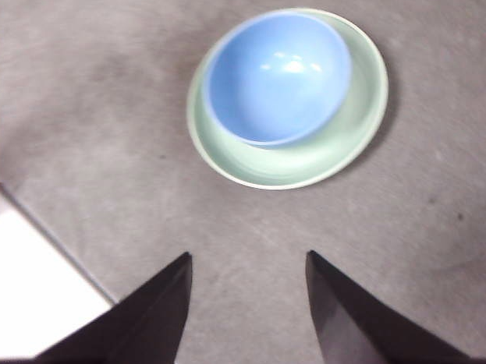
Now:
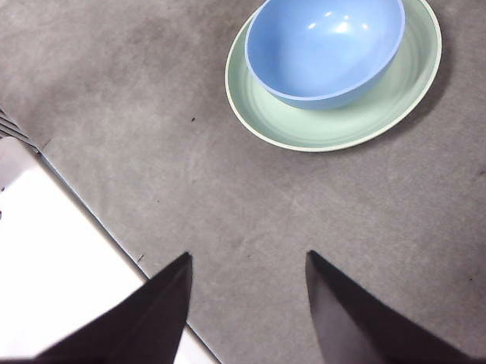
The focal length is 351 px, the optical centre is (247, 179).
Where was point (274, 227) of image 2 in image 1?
[247, 262]
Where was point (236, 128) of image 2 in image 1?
[205, 165]
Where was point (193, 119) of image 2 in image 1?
[162, 157]
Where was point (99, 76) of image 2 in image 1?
[66, 116]
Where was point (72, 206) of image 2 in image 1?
[50, 251]
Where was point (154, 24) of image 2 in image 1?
[117, 60]
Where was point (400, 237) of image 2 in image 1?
[362, 265]
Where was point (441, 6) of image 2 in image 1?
[386, 40]
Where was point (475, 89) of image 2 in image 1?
[421, 120]
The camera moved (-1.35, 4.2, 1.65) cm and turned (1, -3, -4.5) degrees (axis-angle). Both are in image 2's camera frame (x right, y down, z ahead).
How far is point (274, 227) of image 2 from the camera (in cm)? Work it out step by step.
Same point in image 1: (247, 262)
Lens distortion: small
Without the rotation = (247, 262) rotated by (-1, 3, 4.5) degrees = (259, 269)
Parallax in y = 269 - 227 = 42 px
Pixels from centre = 269 - 179 = 90 px
Depth = (focal length * move down - pixels from centre * move ahead) / parallax = (351 * 4.2 - 90 * 1.65) / 42 = (1474.2 - 148.5) / 42 = 1325.7 / 42 = 31.6 cm
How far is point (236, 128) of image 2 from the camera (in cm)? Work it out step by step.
Same point in image 1: (205, 165)
Lens distortion: small
Without the rotation = (205, 165) rotated by (-1, 3, 4.5) degrees = (225, 169)
Parallax in y = 169 - 128 = 41 px
Pixels from centre = 169 - 179 = -10 px
Depth = (focal length * move down - pixels from centre * move ahead) / parallax = (351 * 4.2 - (-10) * 1.65) / 41 = (1474.2 - (-16.5)) / 41 = 1490.7 / 41 = 36.4 cm
